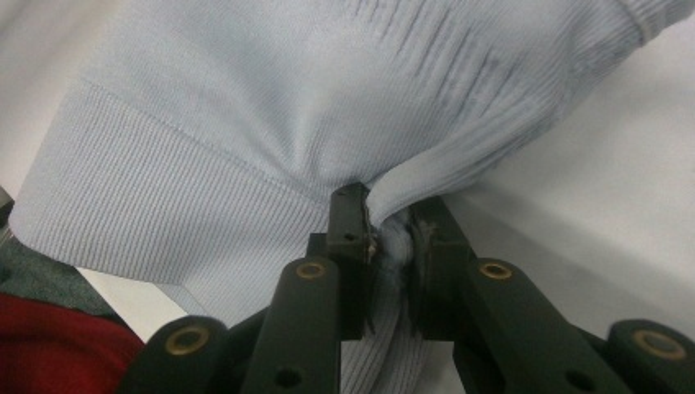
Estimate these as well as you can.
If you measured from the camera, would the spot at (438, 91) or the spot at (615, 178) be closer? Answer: That would be the spot at (438, 91).
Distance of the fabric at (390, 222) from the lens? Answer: Close to 90 mm.
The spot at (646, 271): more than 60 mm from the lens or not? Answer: Yes.
